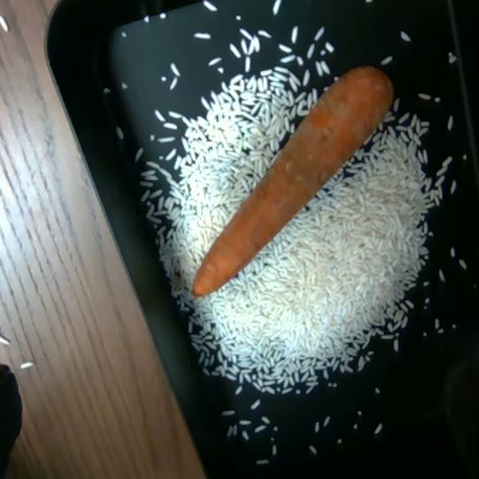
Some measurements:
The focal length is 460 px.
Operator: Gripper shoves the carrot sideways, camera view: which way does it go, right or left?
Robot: right
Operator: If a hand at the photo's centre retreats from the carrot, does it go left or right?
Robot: left
